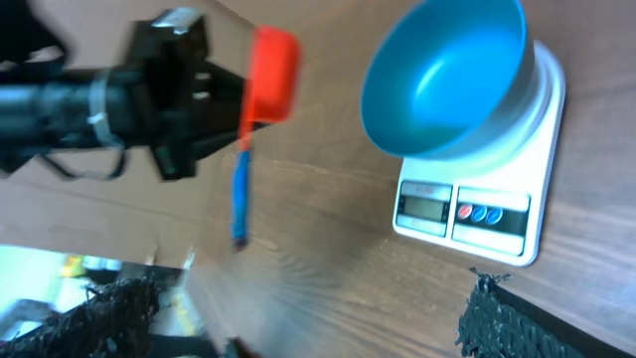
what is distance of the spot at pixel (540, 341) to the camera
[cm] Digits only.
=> 6.7
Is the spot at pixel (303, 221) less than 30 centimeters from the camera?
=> no
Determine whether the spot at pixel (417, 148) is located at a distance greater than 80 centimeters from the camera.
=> no
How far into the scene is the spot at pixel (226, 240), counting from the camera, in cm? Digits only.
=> 79.1
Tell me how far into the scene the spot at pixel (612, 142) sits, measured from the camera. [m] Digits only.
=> 0.254
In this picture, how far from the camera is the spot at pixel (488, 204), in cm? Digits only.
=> 29.8
